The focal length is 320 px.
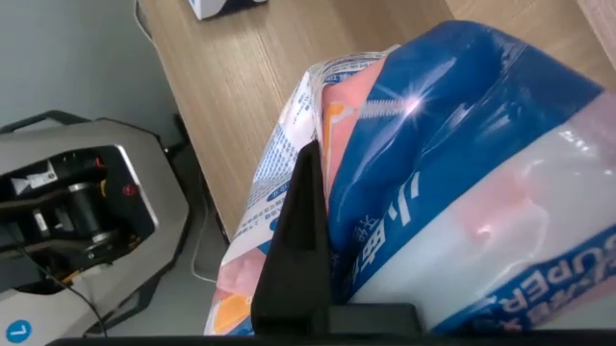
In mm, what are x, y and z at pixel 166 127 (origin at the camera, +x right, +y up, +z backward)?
(-487, 156, -1090)

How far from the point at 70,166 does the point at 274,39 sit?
649 mm

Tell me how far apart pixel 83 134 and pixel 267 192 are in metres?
0.88

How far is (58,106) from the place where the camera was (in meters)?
1.02

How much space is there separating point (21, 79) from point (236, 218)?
1.10 m

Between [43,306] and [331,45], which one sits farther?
[43,306]

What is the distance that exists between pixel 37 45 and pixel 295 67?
109.7cm

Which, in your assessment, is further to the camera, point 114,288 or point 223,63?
point 114,288

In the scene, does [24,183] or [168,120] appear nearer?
[24,183]

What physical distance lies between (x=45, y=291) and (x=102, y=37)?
0.85 meters

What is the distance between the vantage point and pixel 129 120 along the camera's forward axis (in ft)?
3.49

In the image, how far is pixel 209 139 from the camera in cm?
40.3

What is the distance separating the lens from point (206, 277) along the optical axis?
3.417ft

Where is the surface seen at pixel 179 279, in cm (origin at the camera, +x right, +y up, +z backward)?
(-41.6, -34.8, -101.9)

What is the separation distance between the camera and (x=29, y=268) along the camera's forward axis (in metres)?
0.73

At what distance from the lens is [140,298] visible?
2.810ft

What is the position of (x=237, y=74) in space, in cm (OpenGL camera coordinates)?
(-9.6, 13.4, -43.0)

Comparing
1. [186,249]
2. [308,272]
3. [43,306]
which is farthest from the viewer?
[186,249]

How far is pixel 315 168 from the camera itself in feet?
0.31

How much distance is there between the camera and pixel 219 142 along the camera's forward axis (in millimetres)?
405

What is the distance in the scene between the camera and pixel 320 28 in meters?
0.48

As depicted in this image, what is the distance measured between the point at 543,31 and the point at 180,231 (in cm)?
85.8

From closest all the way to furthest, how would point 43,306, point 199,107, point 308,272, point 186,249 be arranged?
point 308,272, point 199,107, point 43,306, point 186,249
